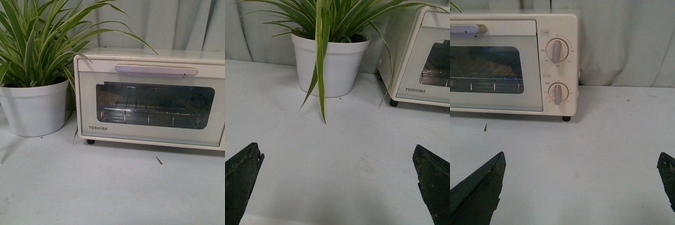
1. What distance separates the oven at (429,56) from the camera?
13.3 inches
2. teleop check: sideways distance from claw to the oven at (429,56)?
right: 7.8 inches
